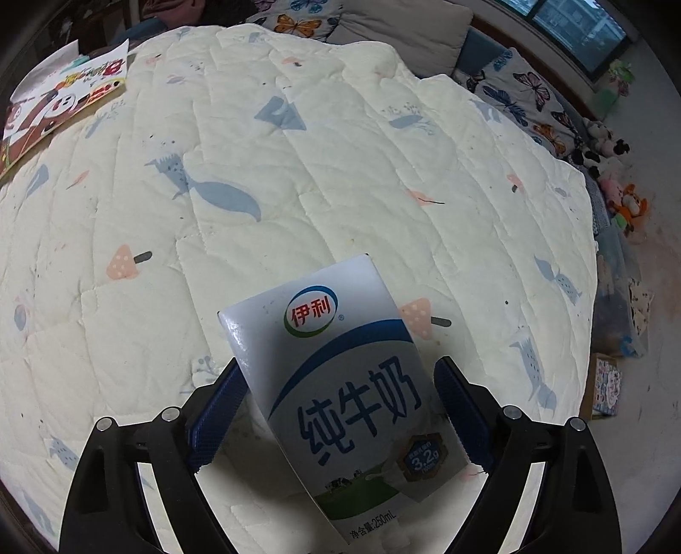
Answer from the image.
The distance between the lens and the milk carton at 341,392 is 3 inches.
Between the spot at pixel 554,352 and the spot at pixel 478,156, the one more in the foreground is the spot at pixel 554,352.
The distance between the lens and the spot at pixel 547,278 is 8 inches.
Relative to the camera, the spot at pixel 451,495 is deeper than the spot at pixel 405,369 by 1 inch.
